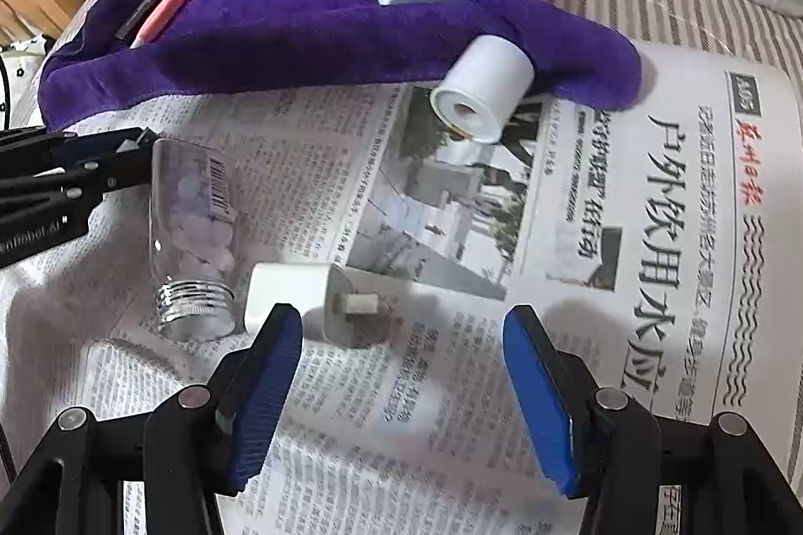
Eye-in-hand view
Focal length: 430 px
Q: Against the white cylinder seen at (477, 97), is the purple towel seen at (254, 8) positioned right or left in this shot?
A: left
Q: Does the width of the white cylinder fall short of 5 cm?
A: yes
Q: The white cylinder is the goal; which way does the purple towel seen at (254, 8) move relative to the camera: farther or closer?
A: closer
Q: If the white cylinder were slid to the purple towel seen at (254, 8), which way would it move in the image, down or up?
A: up
